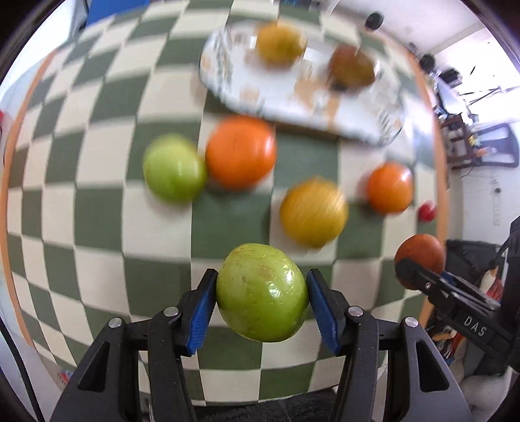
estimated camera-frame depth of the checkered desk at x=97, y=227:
16.2 cm.
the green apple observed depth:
8.8 cm.
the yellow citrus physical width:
6.1 cm.
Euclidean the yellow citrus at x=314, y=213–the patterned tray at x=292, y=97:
13.5 cm.
